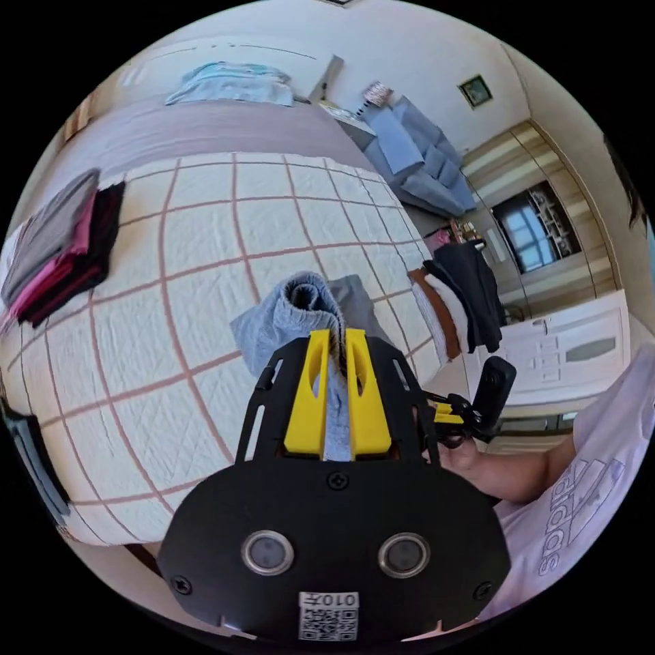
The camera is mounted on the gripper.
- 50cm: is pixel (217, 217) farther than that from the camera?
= no
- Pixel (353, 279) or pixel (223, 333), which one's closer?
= pixel (223, 333)
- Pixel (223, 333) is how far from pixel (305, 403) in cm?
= 29.4
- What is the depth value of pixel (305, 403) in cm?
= 7.7
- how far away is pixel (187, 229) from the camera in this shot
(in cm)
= 30.1
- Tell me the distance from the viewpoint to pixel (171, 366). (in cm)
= 25.5
